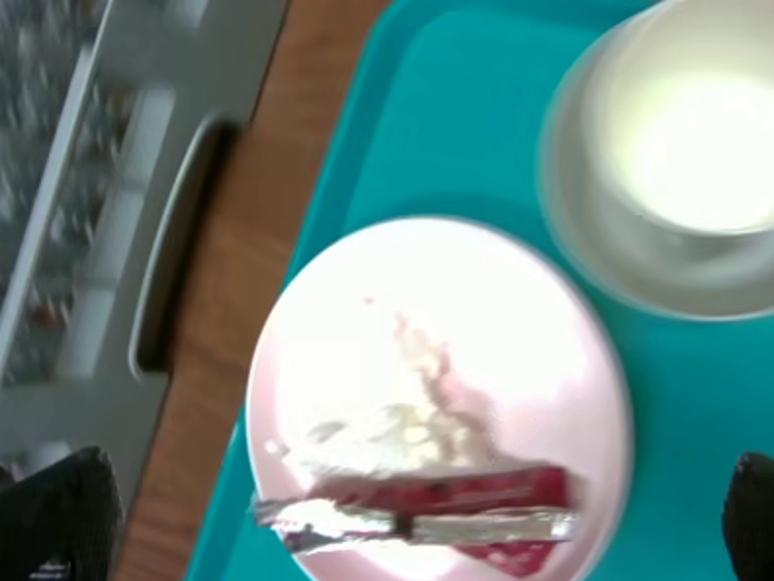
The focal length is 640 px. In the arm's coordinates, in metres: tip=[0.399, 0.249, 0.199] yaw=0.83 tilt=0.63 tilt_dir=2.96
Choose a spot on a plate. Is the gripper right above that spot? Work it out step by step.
Plate: at (438, 270)
Going straight down, the gripper lands at: (582, 374)
Offset right in the picture ≈ -0.066 m
Offset up in the picture ≈ 0.045 m
Picture right, in the arm's axes = (cos(yaw), sin(yaw)) = (cos(0.83), sin(0.83)) = (0.675, 0.738)
Picture up, in the arm's axes = (-sin(yaw), cos(yaw)) = (-0.738, 0.675)
Move = offset right × picture right + offset up × picture up = -0.066 × (0.675, 0.738) + 0.045 × (-0.738, 0.675) = (-0.078, -0.018) m
Target = tip + move = (0.399, 0.249) + (-0.078, -0.018) = (0.321, 0.231) m
Distance to move = √((-0.078)² + (-0.018)²) = 0.080 m
Lined up (within 0.02 m)? 0.080 ≥ 0.02, so no
